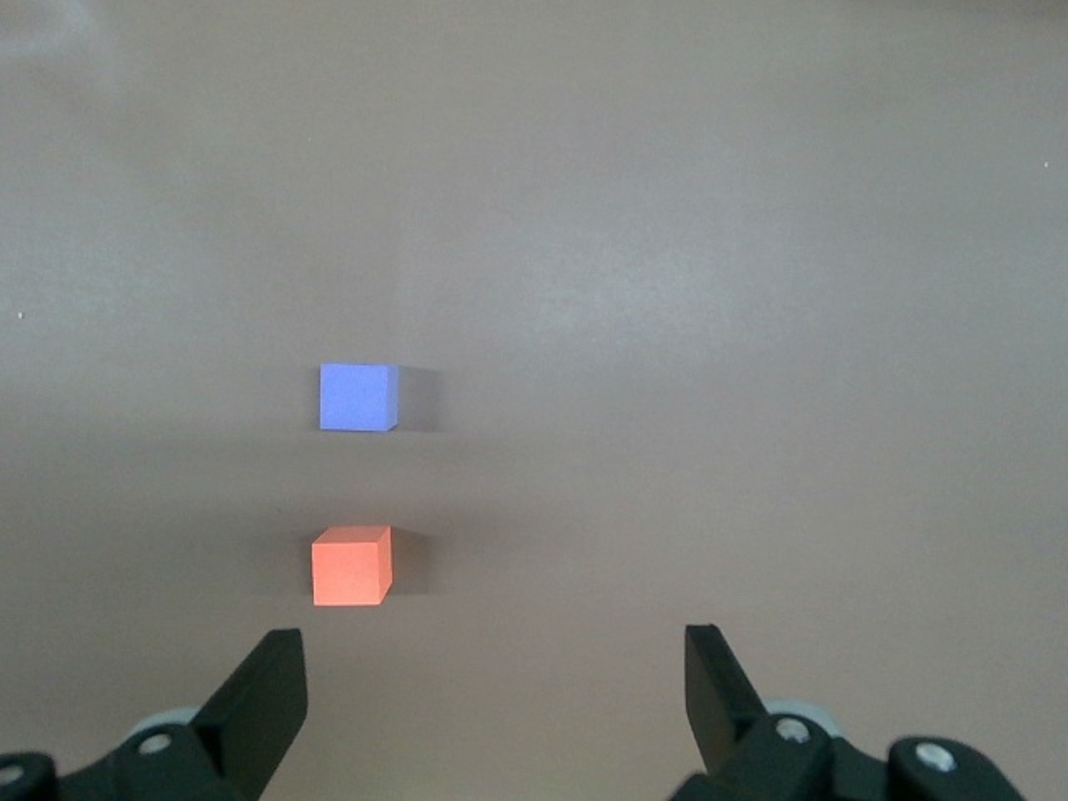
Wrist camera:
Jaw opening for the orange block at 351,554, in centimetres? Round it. approximately 7 centimetres
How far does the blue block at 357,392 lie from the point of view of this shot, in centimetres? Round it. approximately 58 centimetres
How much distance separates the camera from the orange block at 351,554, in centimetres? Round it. approximately 60 centimetres
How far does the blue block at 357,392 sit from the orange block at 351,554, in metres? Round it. approximately 0.15 metres
